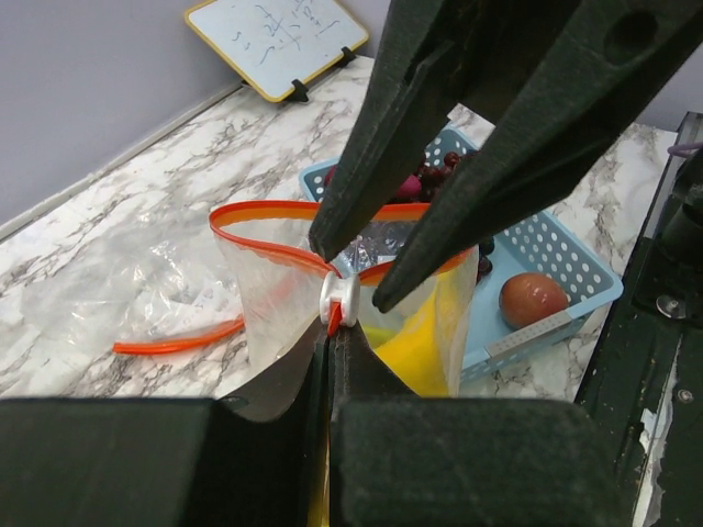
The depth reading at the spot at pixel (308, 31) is 80 cm.
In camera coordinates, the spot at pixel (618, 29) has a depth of 8 cm.
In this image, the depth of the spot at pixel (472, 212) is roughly 10 cm.
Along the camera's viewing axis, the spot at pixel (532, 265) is 47 cm out.
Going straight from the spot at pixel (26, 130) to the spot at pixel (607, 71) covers 73 cm.
